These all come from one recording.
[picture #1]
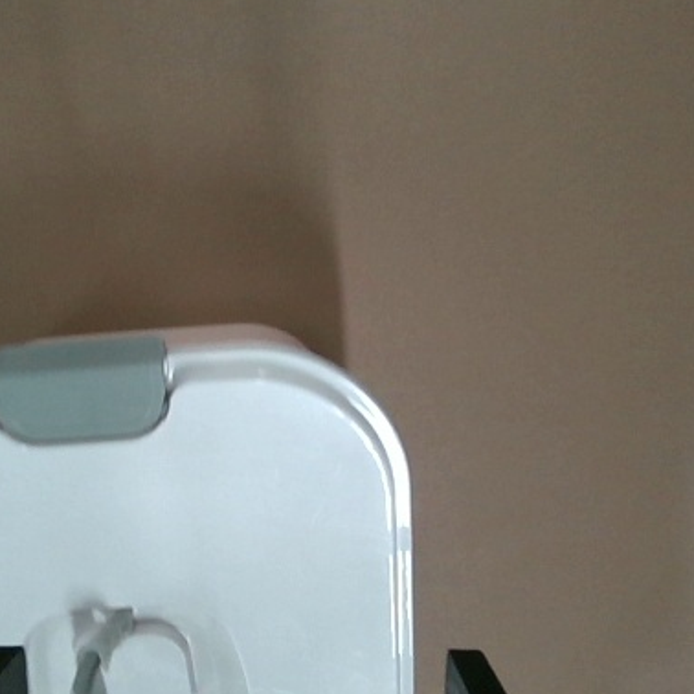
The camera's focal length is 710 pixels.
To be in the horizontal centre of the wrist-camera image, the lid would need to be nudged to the right.
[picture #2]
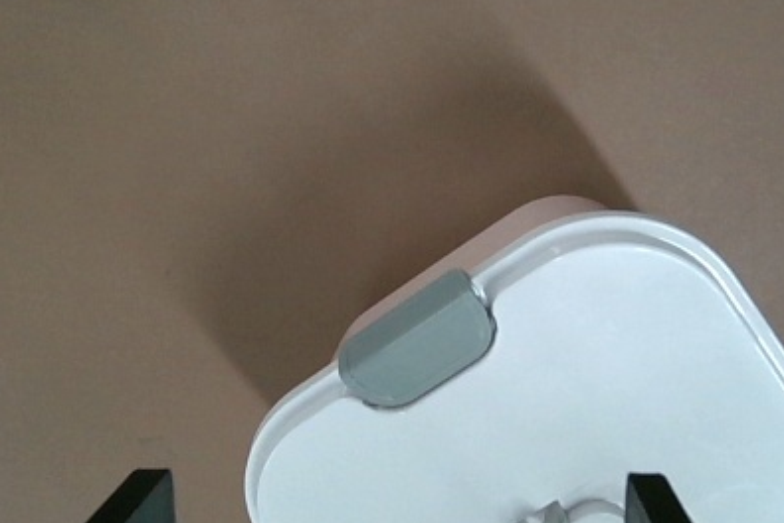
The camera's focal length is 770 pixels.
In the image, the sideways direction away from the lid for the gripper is left.
